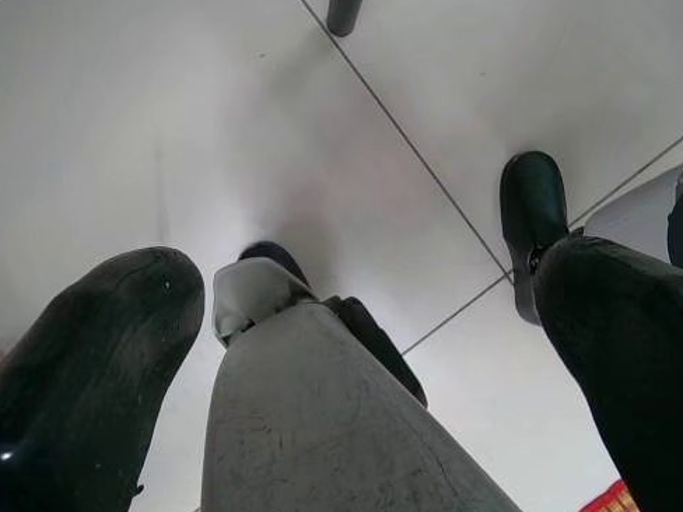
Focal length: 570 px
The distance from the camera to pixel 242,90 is 23.7 in.
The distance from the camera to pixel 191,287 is 3.8 in.
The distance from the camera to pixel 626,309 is 3.1 in.
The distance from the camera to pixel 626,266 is 3.2 in.
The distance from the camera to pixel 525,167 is 24.7 in.
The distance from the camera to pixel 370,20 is 23.9 in.
